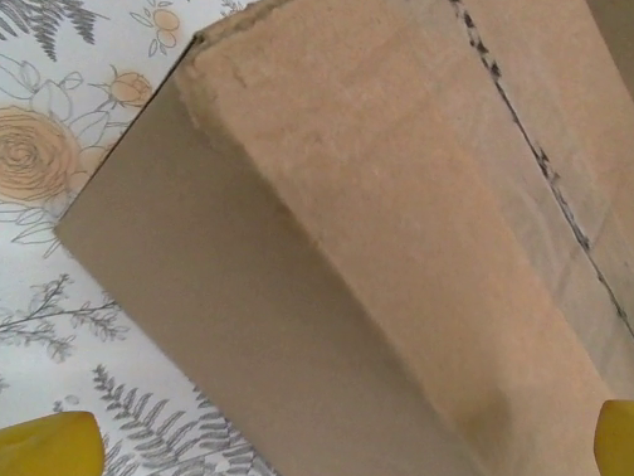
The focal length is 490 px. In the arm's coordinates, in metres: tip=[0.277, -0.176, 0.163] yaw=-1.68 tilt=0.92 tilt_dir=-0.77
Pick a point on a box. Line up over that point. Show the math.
Box: at (371, 215)
Where the gripper would land: (122, 396)
Error right in the picture ≈ -0.004 m
Error up in the picture ≈ 0.038 m
Picture right, in the arm's axes = (cos(yaw), sin(yaw)) = (cos(-1.68), sin(-1.68)) = (-0.109, -0.994)
Picture up, in the arm's axes = (-sin(yaw), cos(yaw)) = (0.994, -0.109)
Move = error right × picture right + error up × picture up = -0.004 × (-0.109, -0.994) + 0.038 × (0.994, -0.109) = (0.038, 0.000) m
New position = tip + move = (0.277, -0.176) + (0.038, 0.000) = (0.315, -0.176) m
Length of the move = √(0.038² + 0.000²) = 0.038 m
Lined up to begin with (within 0.02 m)? 0.038 ≥ 0.02, so no
